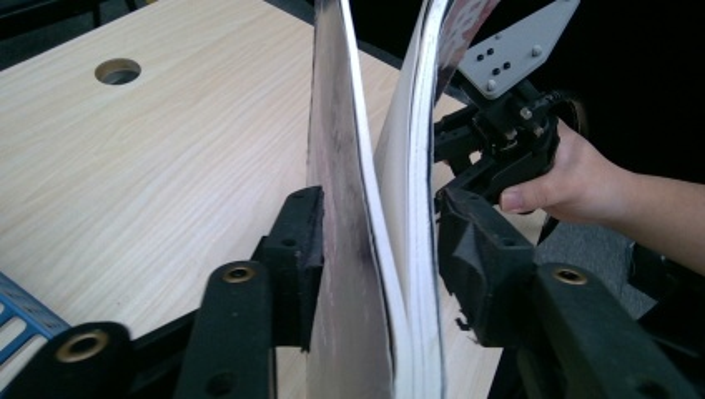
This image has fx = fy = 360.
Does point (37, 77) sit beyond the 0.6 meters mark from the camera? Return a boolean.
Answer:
False
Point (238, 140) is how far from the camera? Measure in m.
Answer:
The distance between the lens and point (238, 140) is 0.399 meters.
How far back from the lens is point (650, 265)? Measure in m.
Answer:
The distance from the camera to point (650, 265) is 1.050 meters.
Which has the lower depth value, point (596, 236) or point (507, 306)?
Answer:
In the depth comparison of point (596, 236) and point (507, 306), the closer one is point (507, 306).
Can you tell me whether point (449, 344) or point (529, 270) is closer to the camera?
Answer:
Point (449, 344) and point (529, 270) differ in depth, and the closer of them is point (529, 270).
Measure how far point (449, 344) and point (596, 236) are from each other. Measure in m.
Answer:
The vector from point (449, 344) to point (596, 236) has a length of 1.094 meters.
